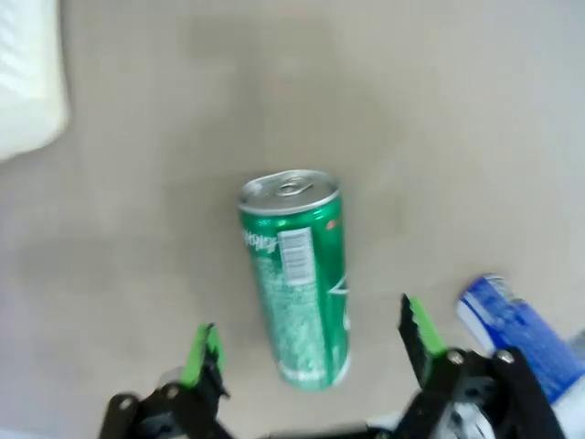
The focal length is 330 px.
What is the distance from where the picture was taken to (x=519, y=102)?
186 millimetres

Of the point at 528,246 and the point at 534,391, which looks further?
the point at 528,246

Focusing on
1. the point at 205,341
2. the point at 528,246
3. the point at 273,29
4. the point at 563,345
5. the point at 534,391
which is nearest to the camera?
the point at 534,391

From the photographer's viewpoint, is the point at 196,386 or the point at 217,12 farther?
the point at 217,12

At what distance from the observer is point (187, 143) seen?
16.8cm

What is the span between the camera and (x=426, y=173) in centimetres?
19.9

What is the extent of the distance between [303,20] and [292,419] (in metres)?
0.34

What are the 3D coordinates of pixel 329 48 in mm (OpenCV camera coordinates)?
(19, -94, 157)

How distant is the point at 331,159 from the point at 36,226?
7.61 inches

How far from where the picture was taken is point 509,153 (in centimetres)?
20.3

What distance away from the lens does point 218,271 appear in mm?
206

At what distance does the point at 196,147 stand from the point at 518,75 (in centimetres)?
22.0

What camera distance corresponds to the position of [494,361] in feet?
0.31

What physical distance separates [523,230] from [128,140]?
0.30m

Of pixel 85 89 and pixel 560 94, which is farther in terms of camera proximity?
pixel 560 94

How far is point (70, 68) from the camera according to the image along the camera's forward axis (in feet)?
0.45

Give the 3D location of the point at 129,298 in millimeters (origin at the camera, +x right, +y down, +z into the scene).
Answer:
(-112, 50, 204)

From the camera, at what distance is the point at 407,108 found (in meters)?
0.18

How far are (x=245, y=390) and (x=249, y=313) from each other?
0.09 meters

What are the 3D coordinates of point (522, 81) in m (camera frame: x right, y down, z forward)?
(0.163, -0.102, 0.179)

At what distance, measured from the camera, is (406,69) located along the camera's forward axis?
6.60 inches

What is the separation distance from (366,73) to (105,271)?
0.20 meters

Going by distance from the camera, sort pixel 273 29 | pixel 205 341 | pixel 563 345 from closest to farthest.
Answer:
pixel 205 341, pixel 273 29, pixel 563 345
